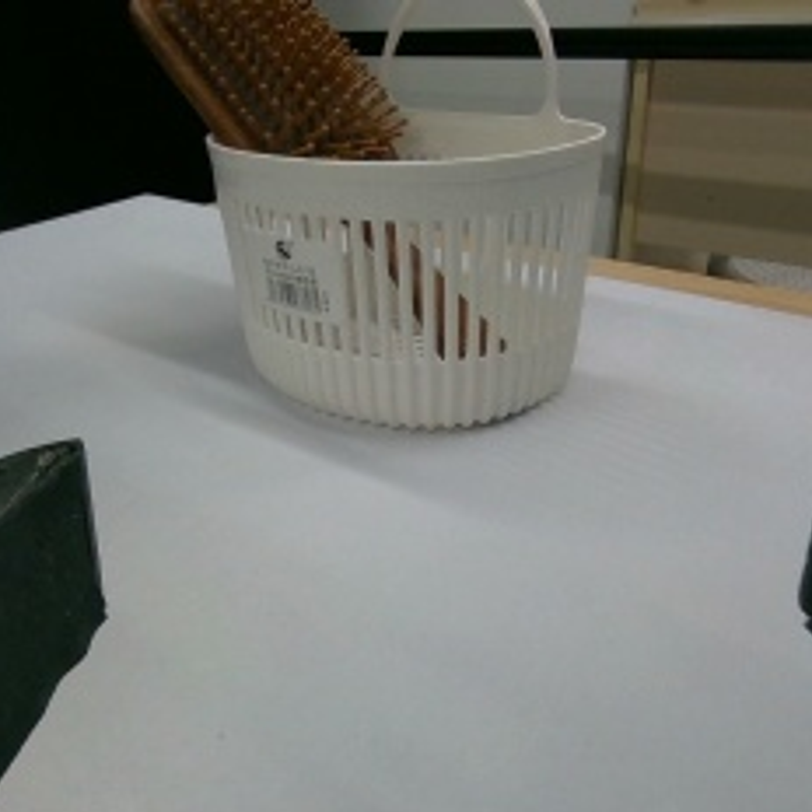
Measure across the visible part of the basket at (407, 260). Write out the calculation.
Physical span ~ 14.8 cm
Opposite edges: (245, 327), (598, 172)
Span in the image = sqrt((598 - 245)**2 + (327 - 172)**2) = 386 px
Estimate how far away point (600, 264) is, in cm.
50.8
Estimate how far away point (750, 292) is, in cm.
45.6
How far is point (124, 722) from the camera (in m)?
0.180
